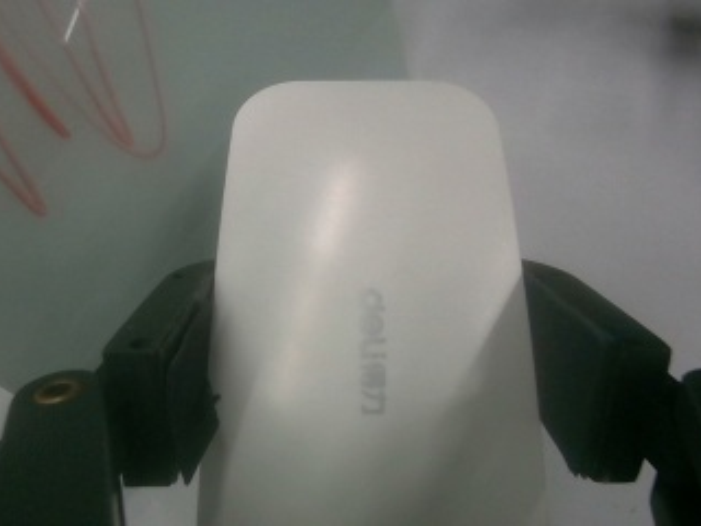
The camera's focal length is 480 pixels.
1. If I'm looking through this camera, how far away is the scribbles @ <38, 99>?
9.8 centimeters
2. Length of the straight line joining the scribbles @ <38, 99> and the eraser @ <369, 318>?
8.5 centimeters
3. i need the depth for the eraser @ <369, 318>
8.4 centimeters
4. How far is the point at <182, 259> from where the picture was taken?
14.1 centimeters
5. What depth would a depth sensor at the camera report for the point at <101, 301>?
11.9 centimeters
6. Say which is nearer to the lens: the point at <136, 158> or the point at <581, 402>.
the point at <581, 402>
